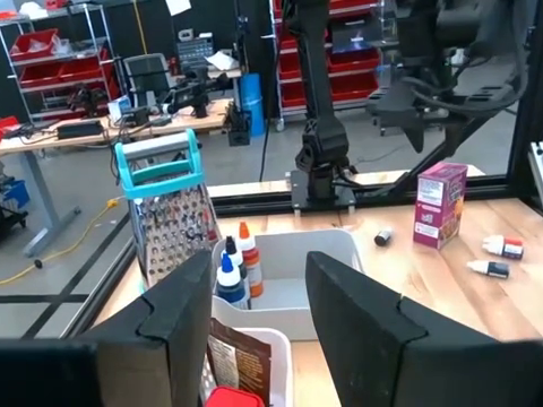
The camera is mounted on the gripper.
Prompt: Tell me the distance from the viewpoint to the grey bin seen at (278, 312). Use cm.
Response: The grey bin seen at (278, 312) sits about 43.5 cm away.

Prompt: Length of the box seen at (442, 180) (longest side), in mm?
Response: 132 mm, roughly.

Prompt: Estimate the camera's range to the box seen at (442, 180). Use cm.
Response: I'd estimate 53.9 cm.

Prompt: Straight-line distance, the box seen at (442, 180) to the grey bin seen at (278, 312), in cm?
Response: Close to 32.4 cm.

